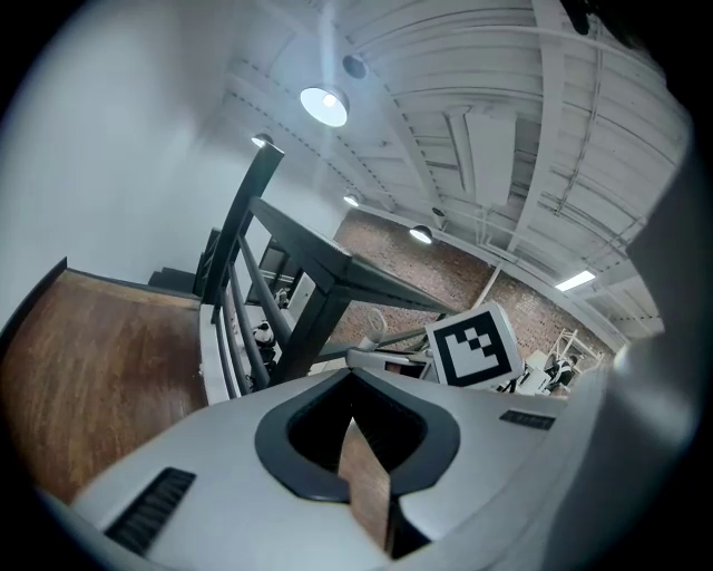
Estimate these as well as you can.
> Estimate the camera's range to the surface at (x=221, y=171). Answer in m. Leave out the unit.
3.38
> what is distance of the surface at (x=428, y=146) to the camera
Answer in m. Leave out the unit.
2.23
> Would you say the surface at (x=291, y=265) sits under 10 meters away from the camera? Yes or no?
yes
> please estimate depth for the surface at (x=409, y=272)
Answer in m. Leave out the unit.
5.12
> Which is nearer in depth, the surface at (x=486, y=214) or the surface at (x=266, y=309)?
surface at (x=266, y=309)
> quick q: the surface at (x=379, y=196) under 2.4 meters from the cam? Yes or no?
no
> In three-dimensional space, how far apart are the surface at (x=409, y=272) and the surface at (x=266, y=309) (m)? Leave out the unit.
5.10
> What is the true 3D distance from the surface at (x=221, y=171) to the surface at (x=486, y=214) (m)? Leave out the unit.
6.45
